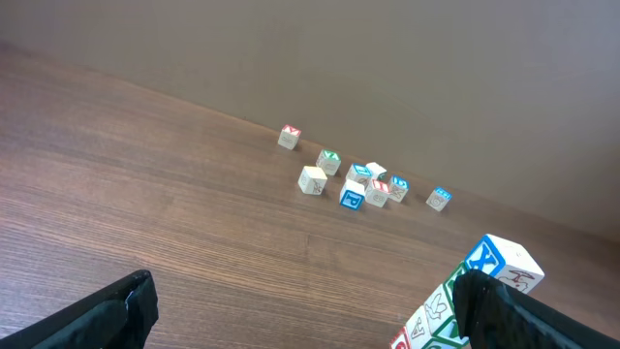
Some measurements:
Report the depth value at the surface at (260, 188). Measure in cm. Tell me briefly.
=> From the viewpoint of this photo, the surface at (260, 188) is 43.4cm away.
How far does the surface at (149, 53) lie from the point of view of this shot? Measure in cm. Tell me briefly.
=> From the viewpoint of this photo, the surface at (149, 53) is 55.4cm away.
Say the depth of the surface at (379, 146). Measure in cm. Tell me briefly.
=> Measured from the camera, the surface at (379, 146) is 65.2cm away.
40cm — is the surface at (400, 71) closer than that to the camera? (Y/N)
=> N.
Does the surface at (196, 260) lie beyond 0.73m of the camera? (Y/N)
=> N.
